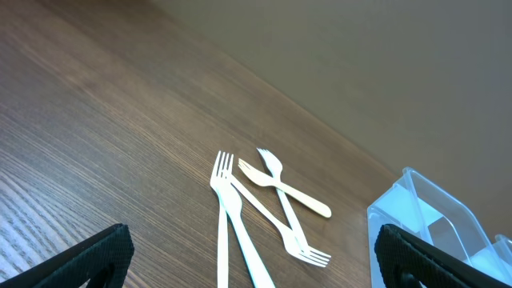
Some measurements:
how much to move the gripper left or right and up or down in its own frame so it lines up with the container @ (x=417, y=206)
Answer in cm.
20.8 cm right; 14.6 cm down.
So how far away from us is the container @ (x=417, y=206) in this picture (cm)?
About 33.2 cm.
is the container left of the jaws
nope
